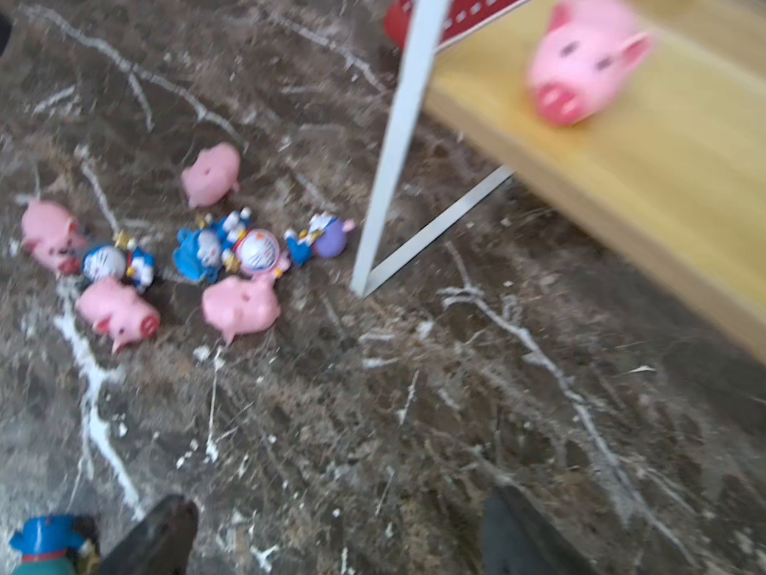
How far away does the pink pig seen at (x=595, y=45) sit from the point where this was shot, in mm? 127
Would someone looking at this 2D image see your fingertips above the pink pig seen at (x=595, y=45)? no
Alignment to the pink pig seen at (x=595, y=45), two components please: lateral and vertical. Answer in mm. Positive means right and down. [+78, -91]
